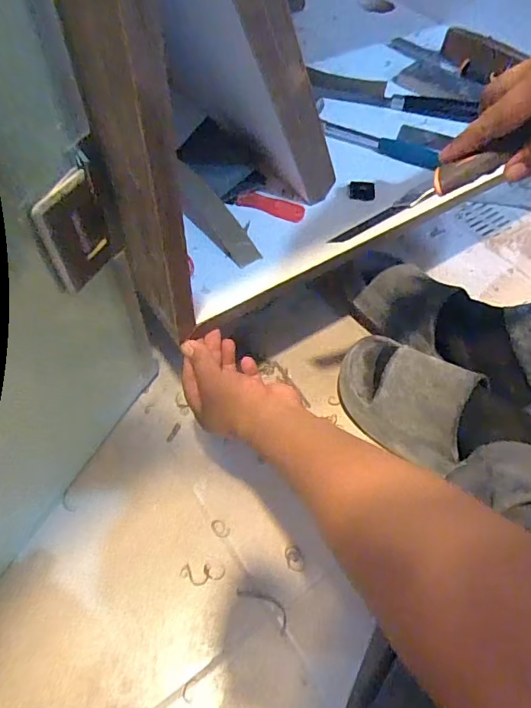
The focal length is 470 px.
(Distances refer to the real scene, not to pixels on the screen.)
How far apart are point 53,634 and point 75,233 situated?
0.363 m

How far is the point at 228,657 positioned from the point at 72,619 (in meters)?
0.151

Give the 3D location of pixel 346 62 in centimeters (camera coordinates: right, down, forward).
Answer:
(13.9, -50.0, 80.3)

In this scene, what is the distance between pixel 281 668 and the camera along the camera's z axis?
0.431 metres

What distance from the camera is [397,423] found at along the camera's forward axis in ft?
1.734

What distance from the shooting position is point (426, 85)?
715 mm

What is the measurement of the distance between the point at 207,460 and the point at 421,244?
504 mm

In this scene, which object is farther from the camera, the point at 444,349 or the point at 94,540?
the point at 444,349

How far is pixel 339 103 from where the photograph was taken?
27.22 inches

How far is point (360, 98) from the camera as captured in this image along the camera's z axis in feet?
2.290

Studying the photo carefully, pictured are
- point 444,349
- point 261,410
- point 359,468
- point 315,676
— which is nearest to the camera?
point 359,468

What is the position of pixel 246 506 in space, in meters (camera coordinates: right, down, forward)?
(-0.021, 0.167, 0.512)

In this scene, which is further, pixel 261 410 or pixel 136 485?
pixel 136 485

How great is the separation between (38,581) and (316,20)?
1.009 m

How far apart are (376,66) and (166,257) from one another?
0.646 meters

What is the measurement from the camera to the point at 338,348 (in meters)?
0.639

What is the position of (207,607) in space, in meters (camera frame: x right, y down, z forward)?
(-0.057, 0.246, 0.453)

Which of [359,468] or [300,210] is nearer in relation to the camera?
[359,468]

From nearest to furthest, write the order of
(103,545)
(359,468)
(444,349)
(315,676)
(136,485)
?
(359,468), (315,676), (103,545), (136,485), (444,349)

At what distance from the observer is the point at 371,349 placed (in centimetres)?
58.6

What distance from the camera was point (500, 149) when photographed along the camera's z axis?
1.156 ft

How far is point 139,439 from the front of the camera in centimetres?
55.5

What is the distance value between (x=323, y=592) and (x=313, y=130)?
46.4cm
